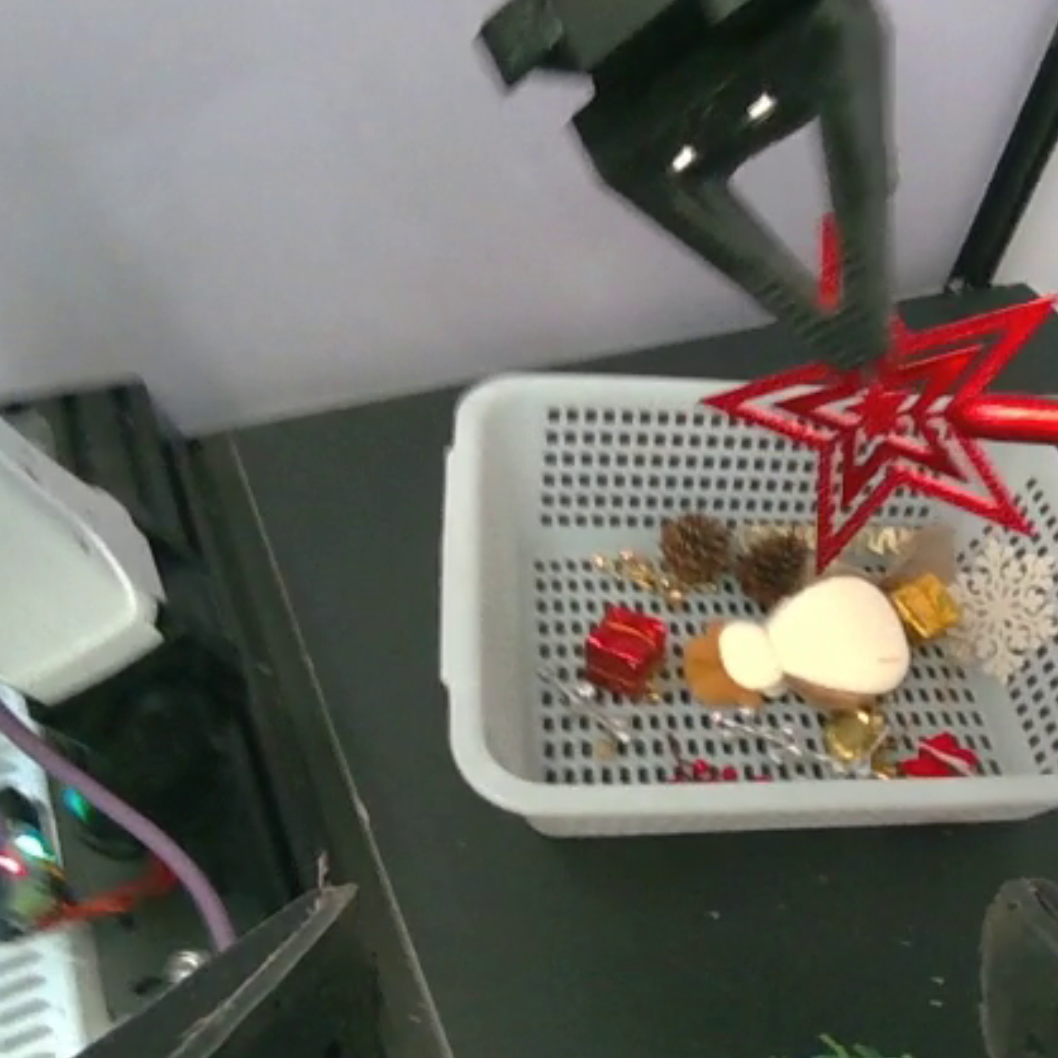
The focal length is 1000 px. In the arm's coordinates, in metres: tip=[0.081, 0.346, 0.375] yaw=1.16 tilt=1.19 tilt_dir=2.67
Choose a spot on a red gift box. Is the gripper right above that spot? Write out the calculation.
Red gift box: at (626, 649)
Going straight down, the gripper lands: below the image
Gap right in the image ~ 0.027 m
Gap up in the image ~ 0.292 m
Image right, in the arm's axes = (cos(yaw), sin(yaw)) = (cos(1.16), sin(1.16)) = (0.399, 0.917)
Image up, in the arm's axes = (-sin(yaw), cos(yaw)) = (-0.917, 0.399)
Move = gap right * image right + gap up * image up = 0.027 * (0.399, 0.917) + 0.292 * (-0.917, 0.399) = (-0.257, 0.141) m
New position = tip + move = (0.081, 0.346) + (-0.257, 0.141) = (-0.176, 0.487) m
Length of the move = sqrt((-0.257)**2 + 0.141**2) = 0.293 m
Lined up (within 0.02 m)? 0.293 >= 0.02, so no
